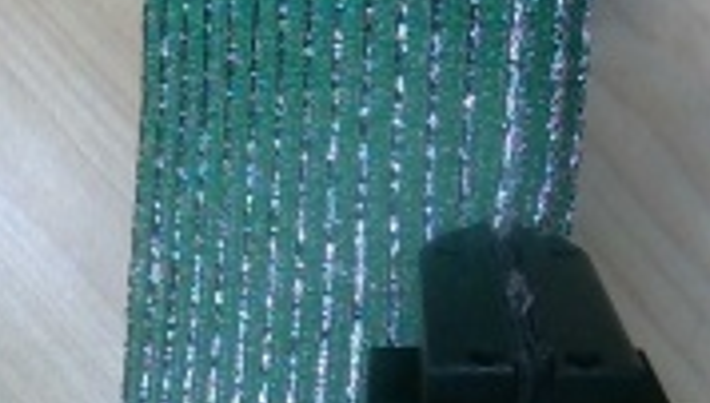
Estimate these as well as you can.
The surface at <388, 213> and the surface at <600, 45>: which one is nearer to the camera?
the surface at <388, 213>
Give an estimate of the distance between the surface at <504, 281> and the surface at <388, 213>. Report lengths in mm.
32 mm
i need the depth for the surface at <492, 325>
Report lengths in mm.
86 mm
